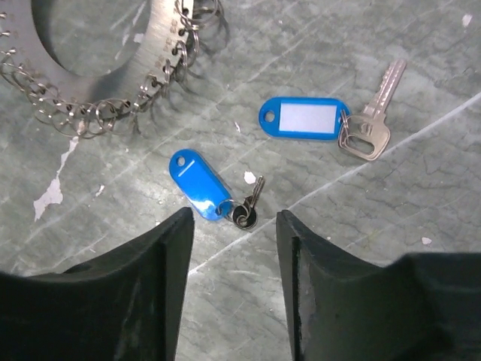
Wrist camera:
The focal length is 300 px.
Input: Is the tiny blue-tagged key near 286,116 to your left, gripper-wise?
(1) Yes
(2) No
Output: 2
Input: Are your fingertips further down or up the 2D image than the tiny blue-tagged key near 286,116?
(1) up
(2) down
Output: 2
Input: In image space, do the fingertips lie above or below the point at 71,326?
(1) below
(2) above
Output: 2
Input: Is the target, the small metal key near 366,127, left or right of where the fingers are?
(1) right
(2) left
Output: 1
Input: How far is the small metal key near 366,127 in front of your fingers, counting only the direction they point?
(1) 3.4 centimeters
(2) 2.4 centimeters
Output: 1
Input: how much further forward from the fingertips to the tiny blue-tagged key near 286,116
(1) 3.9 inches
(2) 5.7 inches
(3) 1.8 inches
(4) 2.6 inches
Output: 3
